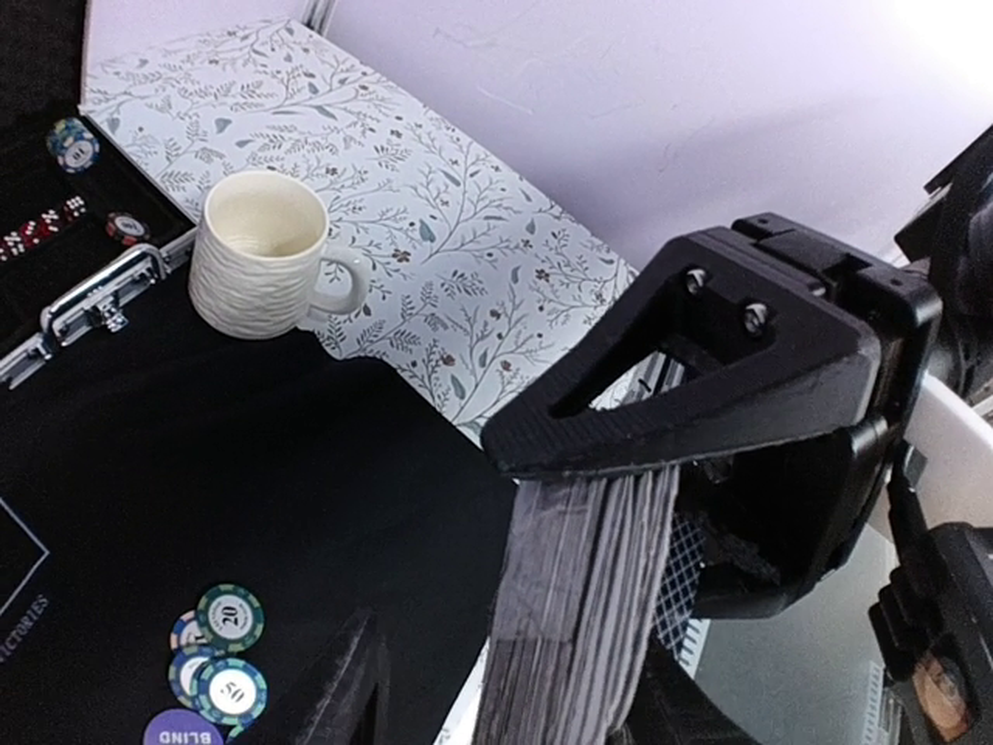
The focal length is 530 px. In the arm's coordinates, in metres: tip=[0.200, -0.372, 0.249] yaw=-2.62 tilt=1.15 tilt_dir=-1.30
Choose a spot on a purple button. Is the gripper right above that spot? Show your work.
Purple button: pixel (177, 725)
Going straight down, the gripper lands at: (493, 633)
Offset right in the picture ≈ -0.068 m
Offset up in the picture ≈ -0.048 m
Picture right, in the arm's axes = (cos(yaw), sin(yaw)) = (cos(-2.62), sin(-2.62)) = (-0.867, -0.498)
Picture up, in the arm's axes = (-sin(yaw), cos(yaw)) = (0.498, -0.867)
Move = offset right · picture right + offset up · picture up = -0.068 · (-0.867, -0.498) + (-0.048) · (0.498, -0.867) = (0.035, 0.075) m
Target = tip + move = (0.200, -0.372) + (0.035, 0.075) = (0.235, -0.297) m
Length of the move = √(0.035² + 0.075²) = 0.083 m
Lined up (within 0.02 m)? 0.083 ≥ 0.02, so no
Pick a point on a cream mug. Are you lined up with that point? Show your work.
Cream mug: pixel (250, 228)
Going straight down, the gripper lands at: (493, 633)
Offset right in the picture ≈ -0.106 m
Offset up in the picture ≈ 0.294 m
Picture right, in the arm's axes = (cos(yaw), sin(yaw)) = (cos(-2.62), sin(-2.62)) = (-0.867, -0.498)
Picture up, in the arm's axes = (-sin(yaw), cos(yaw)) = (0.498, -0.867)
Move = offset right · picture right + offset up · picture up = -0.106 · (-0.867, -0.498) + 0.294 · (0.498, -0.867) = (0.238, -0.202) m
Target = tip + move = (0.200, -0.372) + (0.238, -0.202) = (0.438, -0.574) m
Length of the move = √(0.238² + (-0.202)²) = 0.312 m
Lined up (within 0.02 m)? 0.312 ≥ 0.02, so no
